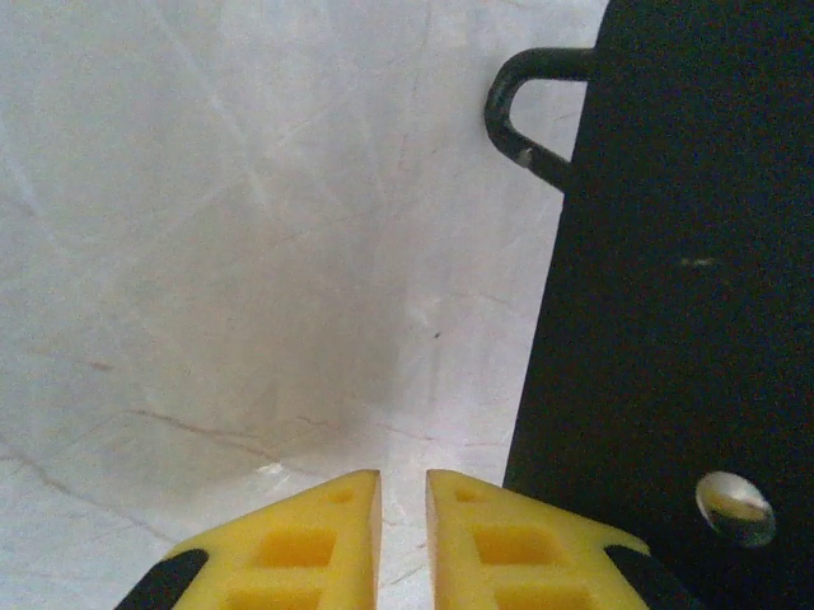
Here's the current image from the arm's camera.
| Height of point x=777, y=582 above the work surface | 2.4 inches |
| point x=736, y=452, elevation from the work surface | 2.1 inches |
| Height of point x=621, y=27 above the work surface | 1.1 inches |
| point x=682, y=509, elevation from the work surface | 2.0 inches |
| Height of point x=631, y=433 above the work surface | 1.7 inches |
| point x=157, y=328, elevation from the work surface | 0.0 inches |
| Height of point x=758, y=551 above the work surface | 2.3 inches |
